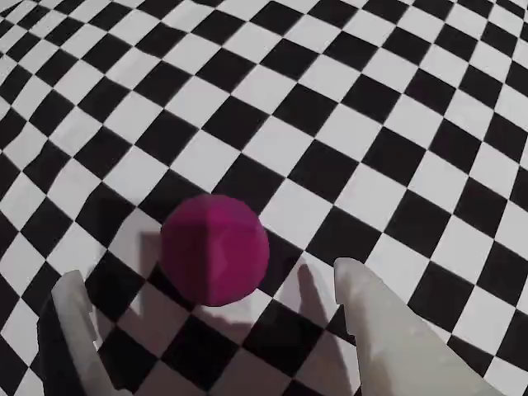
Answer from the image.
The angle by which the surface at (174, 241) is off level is 33 deg.
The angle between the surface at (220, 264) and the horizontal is 29 deg.
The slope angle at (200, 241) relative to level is 14 deg.
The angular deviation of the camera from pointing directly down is 24 deg.
